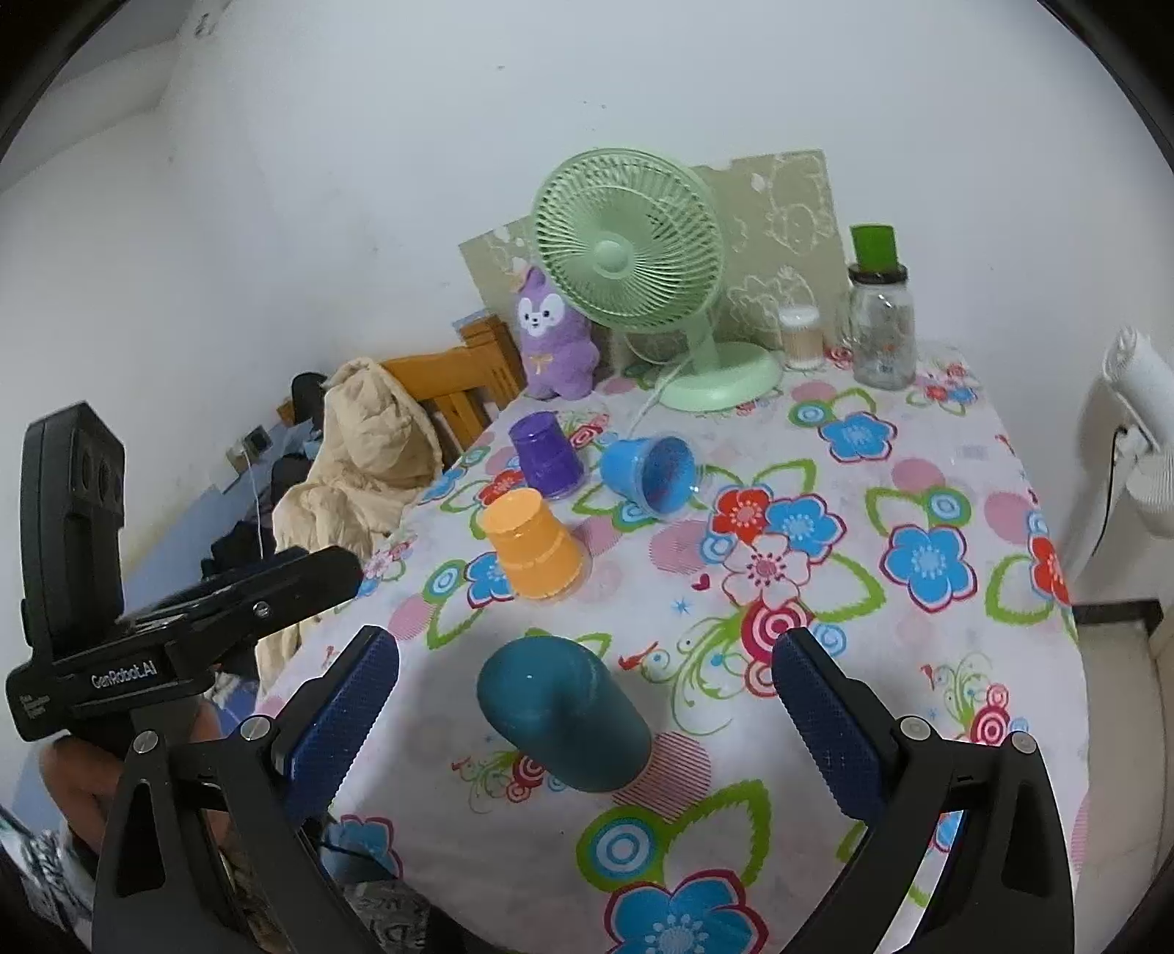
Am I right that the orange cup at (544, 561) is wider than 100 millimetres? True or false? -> false
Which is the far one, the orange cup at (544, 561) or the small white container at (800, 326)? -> The small white container is more distant.
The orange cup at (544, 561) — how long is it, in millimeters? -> I make the orange cup at (544, 561) about 93 millimetres.
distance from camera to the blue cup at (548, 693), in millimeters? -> Looks like 177 millimetres.
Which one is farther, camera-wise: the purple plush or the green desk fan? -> I'd go with the purple plush.
